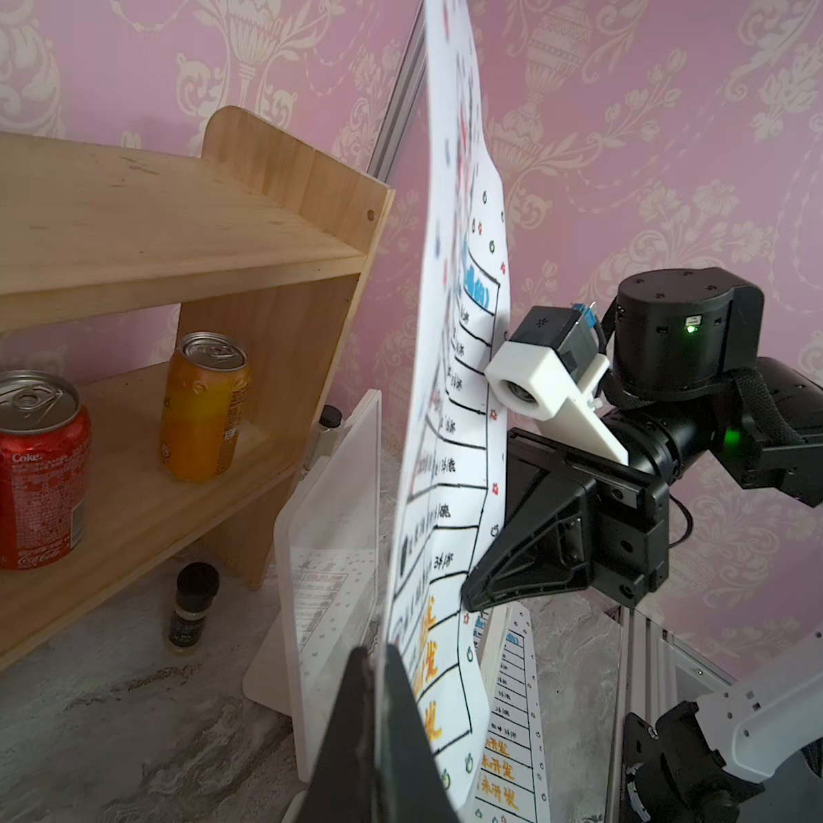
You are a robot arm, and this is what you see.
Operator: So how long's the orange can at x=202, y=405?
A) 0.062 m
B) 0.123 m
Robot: B
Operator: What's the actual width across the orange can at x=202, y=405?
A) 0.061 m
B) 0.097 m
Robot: A
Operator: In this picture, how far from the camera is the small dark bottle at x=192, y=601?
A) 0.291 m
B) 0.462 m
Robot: B
